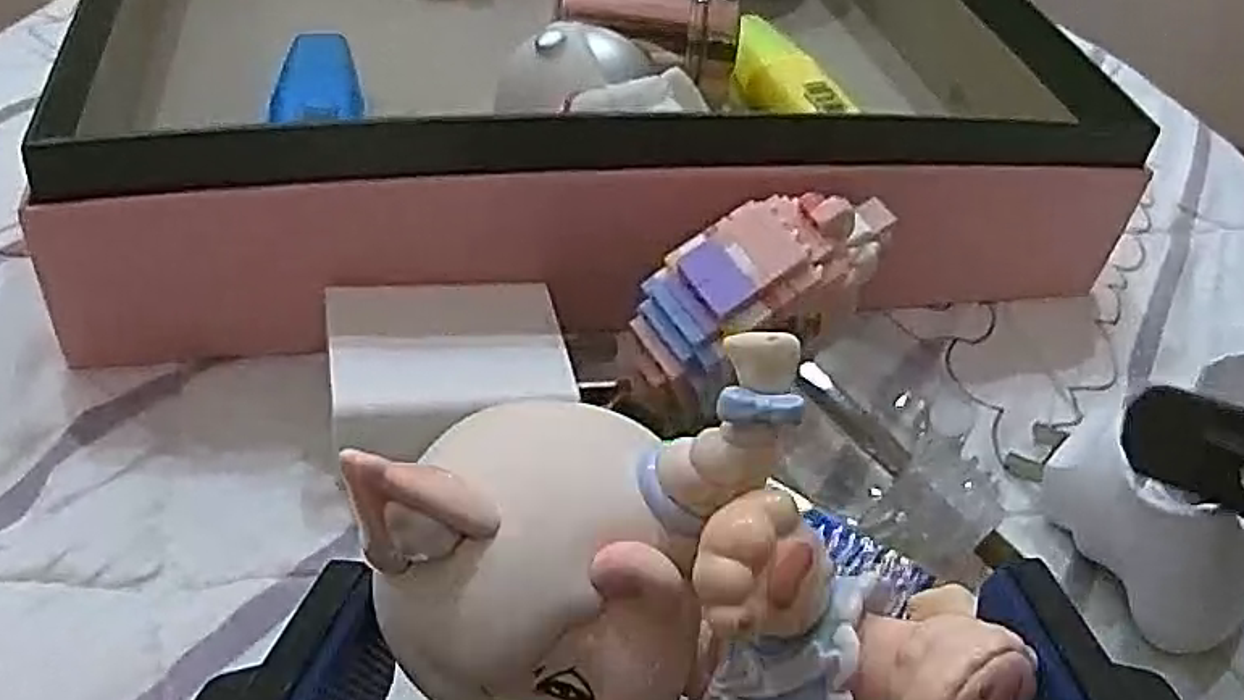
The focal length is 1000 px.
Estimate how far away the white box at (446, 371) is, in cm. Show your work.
Physical size ~ 4.8 cm
Opposite edges: (328, 373), (572, 370)
Apparent size = sqrt((572 - 328)**2 + (373 - 370)**2) = 244 px
Distance = focal length * physical size / apparent size = 1000 * 4.8 / 244 = 19.7 cm
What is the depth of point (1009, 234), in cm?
25.4
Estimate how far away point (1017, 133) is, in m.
0.232
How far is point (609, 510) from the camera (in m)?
0.095
